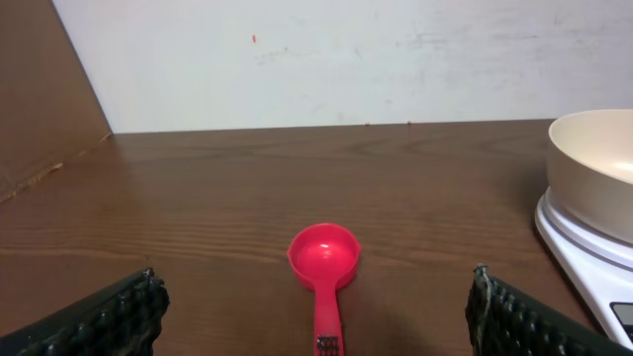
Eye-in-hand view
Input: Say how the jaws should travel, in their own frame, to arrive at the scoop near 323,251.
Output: Right by 0.5cm, down by 13.0cm, forward by 17.9cm
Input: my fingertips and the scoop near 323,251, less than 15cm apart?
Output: No
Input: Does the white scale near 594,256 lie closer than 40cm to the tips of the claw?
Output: Yes
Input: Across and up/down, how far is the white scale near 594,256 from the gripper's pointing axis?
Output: Right by 23.2cm, down by 10.5cm
